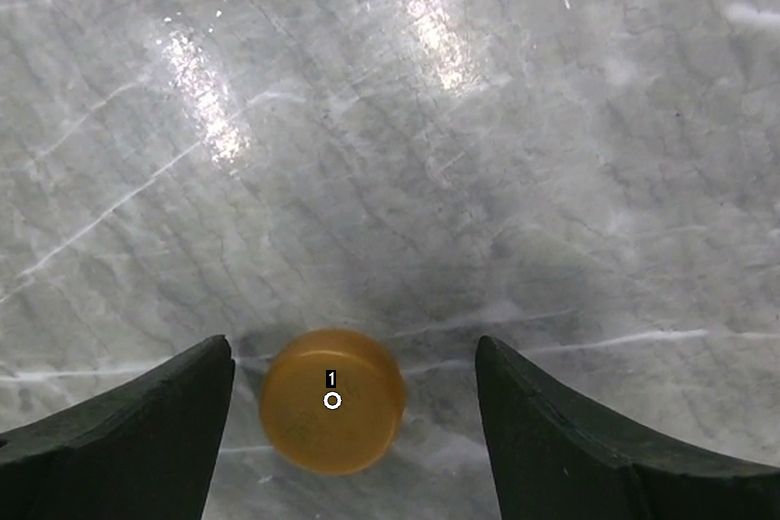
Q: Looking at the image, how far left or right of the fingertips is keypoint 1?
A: Left 0.005 meters.
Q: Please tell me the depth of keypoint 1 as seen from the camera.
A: 0.147 meters.
